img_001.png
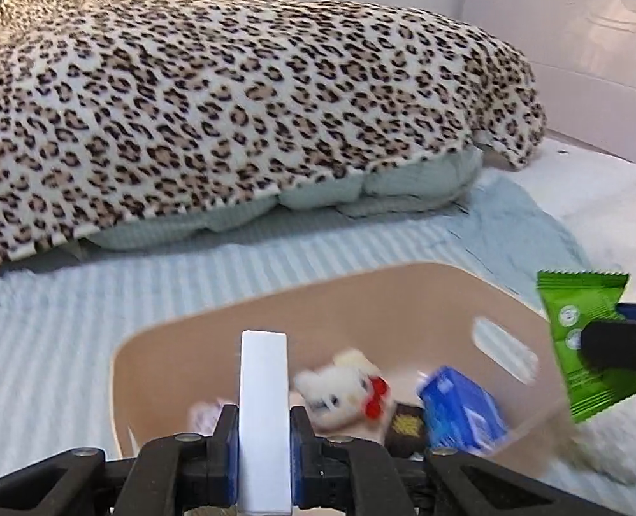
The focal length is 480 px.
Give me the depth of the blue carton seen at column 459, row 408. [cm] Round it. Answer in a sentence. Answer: The distance from the camera to the blue carton seen at column 459, row 408 comes out to 32 cm.
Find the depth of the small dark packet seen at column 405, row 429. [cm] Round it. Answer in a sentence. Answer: Relative to the camera, the small dark packet seen at column 405, row 429 sits at a depth of 35 cm.
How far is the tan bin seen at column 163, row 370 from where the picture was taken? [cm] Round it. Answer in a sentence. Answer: The tan bin seen at column 163, row 370 sits 33 cm from the camera.
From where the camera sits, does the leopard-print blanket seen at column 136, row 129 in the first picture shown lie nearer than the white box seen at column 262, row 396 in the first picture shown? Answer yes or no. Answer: No.
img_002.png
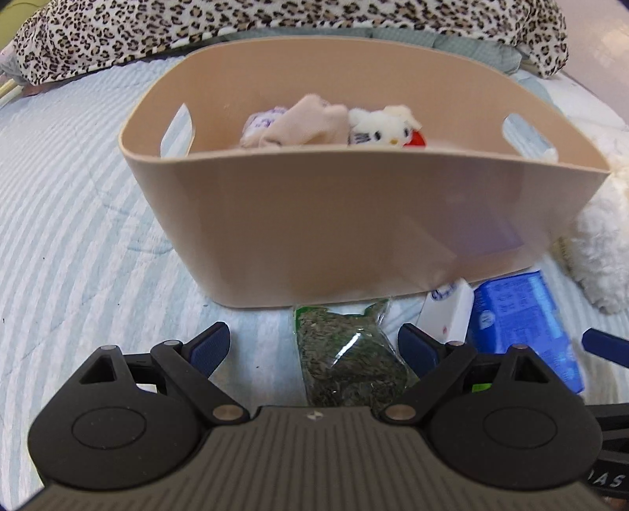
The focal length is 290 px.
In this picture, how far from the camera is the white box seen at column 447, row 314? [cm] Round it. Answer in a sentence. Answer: The white box seen at column 447, row 314 has a depth from the camera of 15 cm.
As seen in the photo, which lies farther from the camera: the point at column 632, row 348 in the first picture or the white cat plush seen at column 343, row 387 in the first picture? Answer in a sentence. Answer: Ranking the point at column 632, row 348 in the first picture and the white cat plush seen at column 343, row 387 in the first picture by depth, the farther comes out as the white cat plush seen at column 343, row 387 in the first picture.
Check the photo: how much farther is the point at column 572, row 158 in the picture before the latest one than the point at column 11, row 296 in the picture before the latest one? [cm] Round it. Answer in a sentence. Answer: The camera's distance to the point at column 572, row 158 in the picture before the latest one is greater than its distance to the point at column 11, row 296 in the picture before the latest one by 34 cm.
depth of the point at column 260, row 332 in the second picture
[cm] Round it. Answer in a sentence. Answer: The z-distance from the camera to the point at column 260, row 332 in the second picture is 17 cm.
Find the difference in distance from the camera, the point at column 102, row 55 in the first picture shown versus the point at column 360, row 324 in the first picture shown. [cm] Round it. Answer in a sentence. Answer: The point at column 102, row 55 in the first picture shown sits deeper in the scene than the point at column 360, row 324 in the first picture shown, by 16 cm.
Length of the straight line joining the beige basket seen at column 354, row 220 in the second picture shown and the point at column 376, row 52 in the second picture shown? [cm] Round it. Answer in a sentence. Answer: Taking depth into account, the beige basket seen at column 354, row 220 in the second picture shown and the point at column 376, row 52 in the second picture shown are 21 cm apart.
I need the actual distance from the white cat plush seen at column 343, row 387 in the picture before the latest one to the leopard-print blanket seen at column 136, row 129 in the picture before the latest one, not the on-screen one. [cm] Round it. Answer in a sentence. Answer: The distance of the white cat plush seen at column 343, row 387 in the picture before the latest one from the leopard-print blanket seen at column 136, row 129 in the picture before the latest one is about 43 cm.
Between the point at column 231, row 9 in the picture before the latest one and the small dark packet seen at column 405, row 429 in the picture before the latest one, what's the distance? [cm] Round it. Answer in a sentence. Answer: distance from the point at column 231, row 9 in the picture before the latest one to the small dark packet seen at column 405, row 429 in the picture before the latest one is roughly 66 cm
